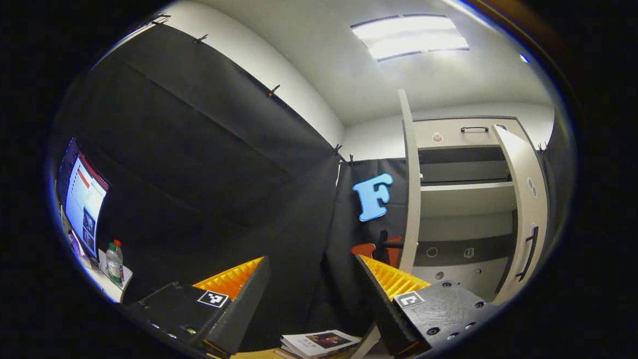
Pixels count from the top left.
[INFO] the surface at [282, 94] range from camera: 130 centimetres
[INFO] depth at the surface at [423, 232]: 54 centimetres
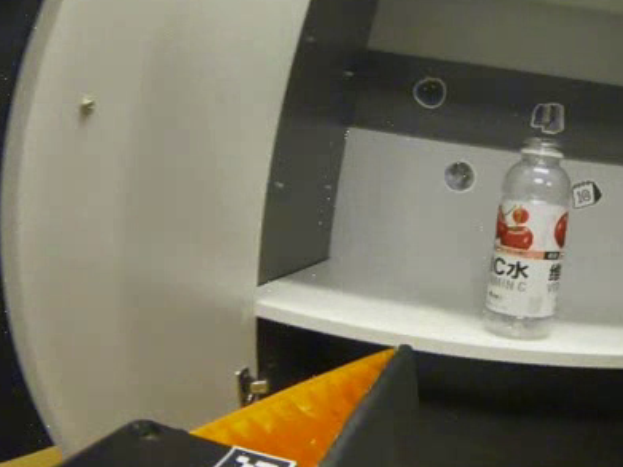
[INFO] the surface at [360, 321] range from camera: 43 centimetres
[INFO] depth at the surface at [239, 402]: 41 centimetres
